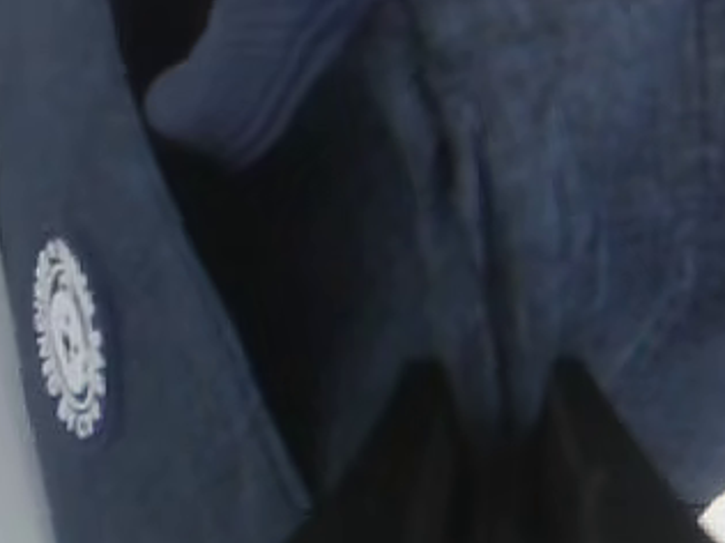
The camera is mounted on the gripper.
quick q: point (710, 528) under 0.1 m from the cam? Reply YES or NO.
NO.
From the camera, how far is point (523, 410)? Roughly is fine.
0.11 m.
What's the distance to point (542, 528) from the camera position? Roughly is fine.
0.10 m.
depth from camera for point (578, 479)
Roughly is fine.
0.09 m.
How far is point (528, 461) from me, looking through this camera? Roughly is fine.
0.11 m.
